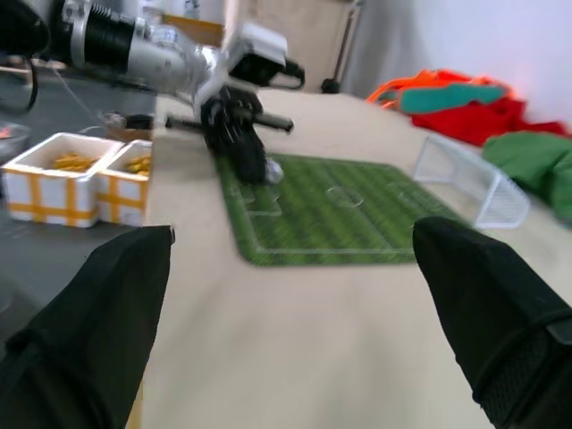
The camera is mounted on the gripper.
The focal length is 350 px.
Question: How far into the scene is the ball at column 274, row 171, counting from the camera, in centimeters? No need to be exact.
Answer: It's roughly 34cm from the lens.

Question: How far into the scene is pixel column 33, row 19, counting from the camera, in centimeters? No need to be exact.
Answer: It's roughly 27cm from the lens.

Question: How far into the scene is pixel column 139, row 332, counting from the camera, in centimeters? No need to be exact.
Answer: It's roughly 8cm from the lens.

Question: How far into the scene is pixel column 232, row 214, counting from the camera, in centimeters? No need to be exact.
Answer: It's roughly 27cm from the lens.

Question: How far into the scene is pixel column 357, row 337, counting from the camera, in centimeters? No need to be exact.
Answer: It's roughly 19cm from the lens.

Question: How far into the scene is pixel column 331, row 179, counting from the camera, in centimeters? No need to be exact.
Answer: It's roughly 38cm from the lens.

